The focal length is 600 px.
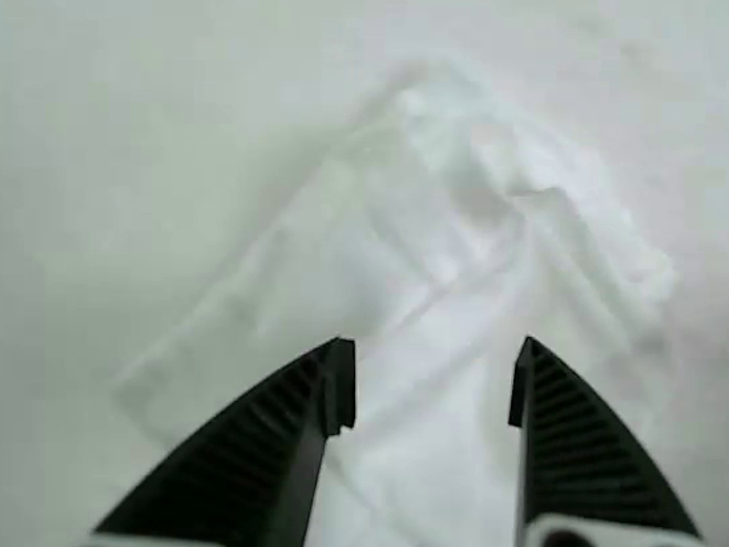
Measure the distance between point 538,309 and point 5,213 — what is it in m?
0.191

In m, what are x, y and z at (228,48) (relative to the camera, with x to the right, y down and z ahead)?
(-0.045, -0.074, 0.201)

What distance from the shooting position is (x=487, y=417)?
0.704 feet

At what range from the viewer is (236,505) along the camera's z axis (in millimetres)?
85

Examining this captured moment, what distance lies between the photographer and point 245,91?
0.667ft

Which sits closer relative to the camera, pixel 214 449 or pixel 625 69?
pixel 214 449

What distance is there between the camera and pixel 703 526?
21.5cm

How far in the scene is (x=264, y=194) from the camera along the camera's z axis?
209 mm

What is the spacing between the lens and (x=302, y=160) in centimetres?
20.5

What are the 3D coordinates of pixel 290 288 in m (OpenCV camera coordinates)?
(-0.026, 0.005, 0.214)

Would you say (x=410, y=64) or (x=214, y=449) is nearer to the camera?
(x=214, y=449)

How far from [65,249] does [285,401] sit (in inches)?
5.82

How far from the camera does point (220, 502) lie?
0.085m

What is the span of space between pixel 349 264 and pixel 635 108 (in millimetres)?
107

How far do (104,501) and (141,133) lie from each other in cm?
14.0

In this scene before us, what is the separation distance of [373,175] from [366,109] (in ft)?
0.070

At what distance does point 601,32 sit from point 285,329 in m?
0.144

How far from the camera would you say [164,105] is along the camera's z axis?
0.207 metres

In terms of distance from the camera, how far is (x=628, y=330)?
0.205m

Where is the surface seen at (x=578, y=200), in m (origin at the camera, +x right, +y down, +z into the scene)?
(0.071, -0.024, 0.198)

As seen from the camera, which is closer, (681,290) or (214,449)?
(214,449)
